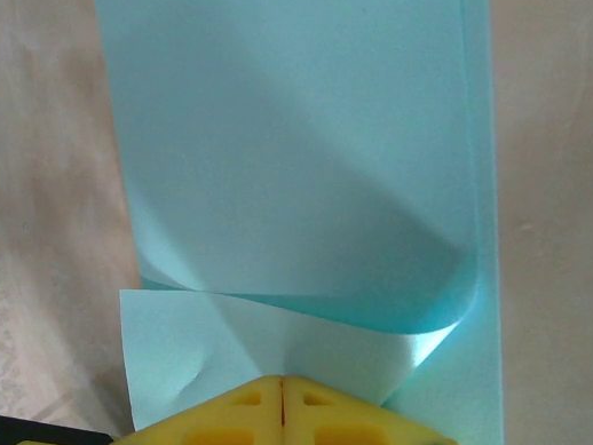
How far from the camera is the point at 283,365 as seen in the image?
0.306ft

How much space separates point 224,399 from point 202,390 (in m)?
0.04

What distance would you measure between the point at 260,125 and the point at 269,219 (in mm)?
18

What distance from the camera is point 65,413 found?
0.20 m

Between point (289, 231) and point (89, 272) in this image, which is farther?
point (89, 272)

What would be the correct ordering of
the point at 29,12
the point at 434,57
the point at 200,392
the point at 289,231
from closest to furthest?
the point at 434,57
the point at 289,231
the point at 200,392
the point at 29,12

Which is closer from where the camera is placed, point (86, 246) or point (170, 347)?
point (170, 347)

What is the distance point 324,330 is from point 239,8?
0.207ft

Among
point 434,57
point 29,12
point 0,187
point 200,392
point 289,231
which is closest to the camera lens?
point 434,57

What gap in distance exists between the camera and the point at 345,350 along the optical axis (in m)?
0.08

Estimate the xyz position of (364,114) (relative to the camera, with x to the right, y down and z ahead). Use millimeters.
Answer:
(11, -17, 72)

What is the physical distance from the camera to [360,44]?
70 millimetres

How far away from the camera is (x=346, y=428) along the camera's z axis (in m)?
0.07

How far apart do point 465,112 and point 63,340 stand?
0.609 ft

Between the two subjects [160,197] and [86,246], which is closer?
[160,197]

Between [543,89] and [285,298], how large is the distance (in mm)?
56

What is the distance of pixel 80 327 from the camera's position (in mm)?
170

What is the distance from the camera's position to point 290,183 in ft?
0.28

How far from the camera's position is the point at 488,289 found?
0.208 feet

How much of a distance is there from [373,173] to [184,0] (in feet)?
0.19

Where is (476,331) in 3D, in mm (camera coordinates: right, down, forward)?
(26, 16, 65)

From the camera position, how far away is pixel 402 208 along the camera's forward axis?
0.07 m

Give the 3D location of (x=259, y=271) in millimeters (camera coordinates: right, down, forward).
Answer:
(-8, 10, 94)
